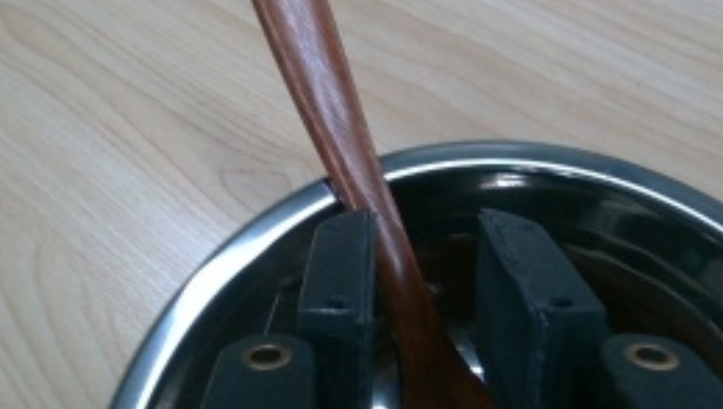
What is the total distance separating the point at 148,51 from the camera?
8.46 inches

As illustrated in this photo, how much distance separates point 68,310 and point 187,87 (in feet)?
0.268

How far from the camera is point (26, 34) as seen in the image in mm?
223

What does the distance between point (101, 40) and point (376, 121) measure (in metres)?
0.106

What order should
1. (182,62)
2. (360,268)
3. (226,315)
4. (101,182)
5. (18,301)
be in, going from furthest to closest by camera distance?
(182,62)
(101,182)
(18,301)
(226,315)
(360,268)

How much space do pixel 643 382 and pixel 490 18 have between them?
0.174 m

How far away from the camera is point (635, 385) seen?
63mm

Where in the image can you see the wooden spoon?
(307, 57)

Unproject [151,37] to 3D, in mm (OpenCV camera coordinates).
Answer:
(-75, -59, 218)

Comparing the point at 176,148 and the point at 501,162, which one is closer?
the point at 501,162

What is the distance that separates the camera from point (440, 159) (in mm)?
102

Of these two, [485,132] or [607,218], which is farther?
[485,132]

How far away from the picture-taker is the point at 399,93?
198 mm

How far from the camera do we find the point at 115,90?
0.206 meters

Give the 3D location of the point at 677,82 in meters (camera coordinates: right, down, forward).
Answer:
(0.103, -0.040, 0.195)

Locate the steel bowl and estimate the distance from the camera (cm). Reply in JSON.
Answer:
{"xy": [679, 201], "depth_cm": 11.3}

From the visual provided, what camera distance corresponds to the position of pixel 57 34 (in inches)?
8.73

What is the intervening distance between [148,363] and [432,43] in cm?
14.9

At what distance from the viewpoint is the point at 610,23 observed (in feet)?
0.690
